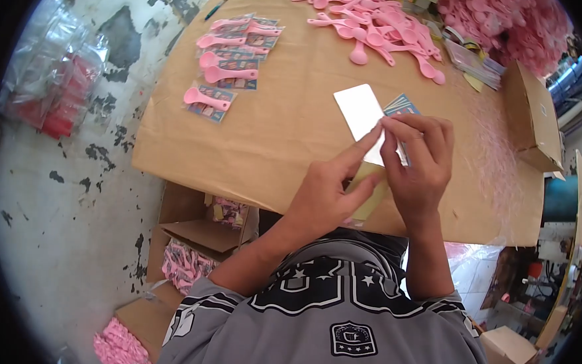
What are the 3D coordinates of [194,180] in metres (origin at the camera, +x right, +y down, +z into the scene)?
(-0.180, -0.002, 0.352)

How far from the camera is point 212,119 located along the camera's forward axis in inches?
13.85

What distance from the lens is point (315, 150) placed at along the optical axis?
1.091ft

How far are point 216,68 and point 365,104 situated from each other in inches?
11.56

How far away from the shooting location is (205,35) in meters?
0.365

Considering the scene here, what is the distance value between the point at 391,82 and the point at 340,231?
360mm

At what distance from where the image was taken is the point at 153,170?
1.212 ft

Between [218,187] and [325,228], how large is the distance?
204mm

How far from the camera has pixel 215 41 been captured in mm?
347

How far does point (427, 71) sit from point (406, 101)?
0.338 feet

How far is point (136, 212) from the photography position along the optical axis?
974 mm

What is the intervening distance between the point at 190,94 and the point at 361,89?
33.6 centimetres

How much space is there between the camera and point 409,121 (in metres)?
0.188

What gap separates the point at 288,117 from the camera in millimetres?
341

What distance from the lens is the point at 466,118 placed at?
0.292 meters

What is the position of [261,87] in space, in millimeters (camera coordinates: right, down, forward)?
(-57, -177, 352)

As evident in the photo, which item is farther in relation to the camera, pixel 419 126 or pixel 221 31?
pixel 221 31

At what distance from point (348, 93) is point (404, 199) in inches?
8.47

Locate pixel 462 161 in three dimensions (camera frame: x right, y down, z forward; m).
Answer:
(0.330, -0.037, 0.288)
